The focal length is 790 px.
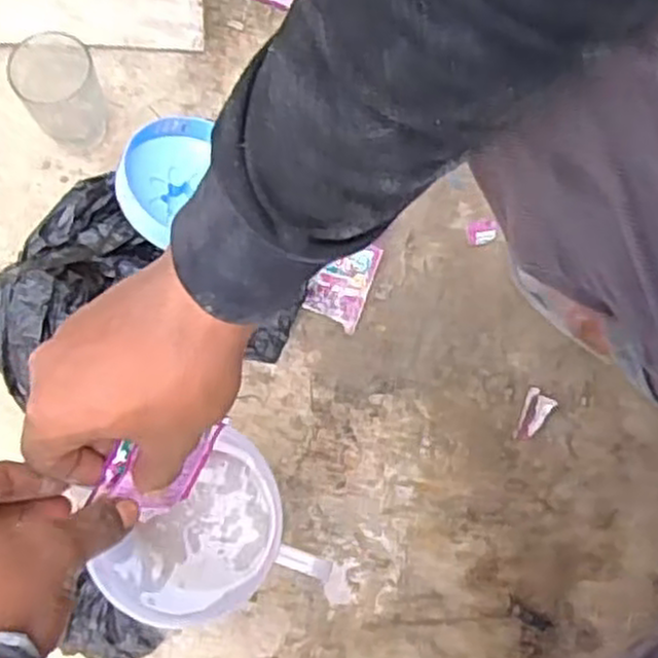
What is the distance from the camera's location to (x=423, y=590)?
60.4 centimetres

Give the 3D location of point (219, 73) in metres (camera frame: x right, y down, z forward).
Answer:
(-0.098, -0.229, 0.699)

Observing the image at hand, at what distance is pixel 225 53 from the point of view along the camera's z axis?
0.704 metres

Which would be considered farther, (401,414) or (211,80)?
(211,80)

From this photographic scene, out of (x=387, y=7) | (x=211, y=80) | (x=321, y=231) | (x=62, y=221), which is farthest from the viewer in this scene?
(x=211, y=80)

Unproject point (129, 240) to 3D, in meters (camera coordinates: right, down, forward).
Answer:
(-0.161, -0.072, 0.627)

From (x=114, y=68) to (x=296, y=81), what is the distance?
490mm

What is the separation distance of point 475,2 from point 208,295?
0.469ft

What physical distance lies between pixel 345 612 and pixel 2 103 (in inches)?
20.33

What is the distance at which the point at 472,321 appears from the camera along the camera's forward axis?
0.653 m

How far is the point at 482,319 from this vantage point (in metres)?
0.653

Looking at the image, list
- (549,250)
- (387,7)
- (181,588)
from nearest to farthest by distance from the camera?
(387,7) < (549,250) < (181,588)

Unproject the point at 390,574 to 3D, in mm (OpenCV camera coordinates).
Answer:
(45, 183, 604)

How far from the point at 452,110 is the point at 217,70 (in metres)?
0.491

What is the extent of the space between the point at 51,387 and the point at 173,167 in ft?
1.116

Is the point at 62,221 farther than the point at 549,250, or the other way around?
the point at 62,221

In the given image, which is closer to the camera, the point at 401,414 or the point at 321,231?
the point at 321,231

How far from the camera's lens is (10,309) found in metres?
0.576

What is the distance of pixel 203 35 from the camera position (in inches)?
27.08

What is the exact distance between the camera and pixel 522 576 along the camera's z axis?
61.0 cm

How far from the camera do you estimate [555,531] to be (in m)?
0.619

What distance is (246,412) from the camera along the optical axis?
627mm

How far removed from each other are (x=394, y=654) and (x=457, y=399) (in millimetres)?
196
